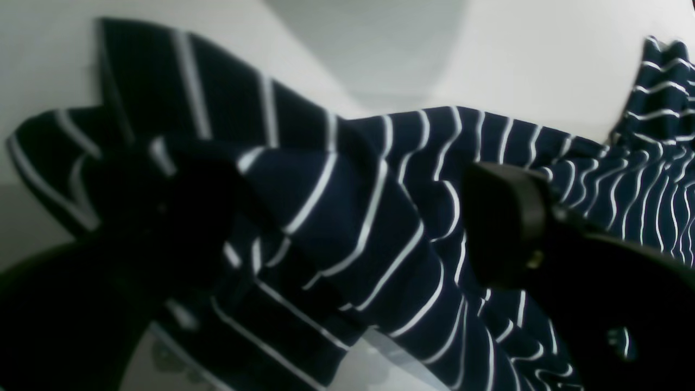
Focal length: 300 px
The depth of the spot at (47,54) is 5.2 in.
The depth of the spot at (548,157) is 8.7 in.
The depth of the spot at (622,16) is 10.1 in.
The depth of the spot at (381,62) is 7.1 in.
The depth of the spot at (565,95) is 9.0 in.
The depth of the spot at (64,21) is 5.2 in.
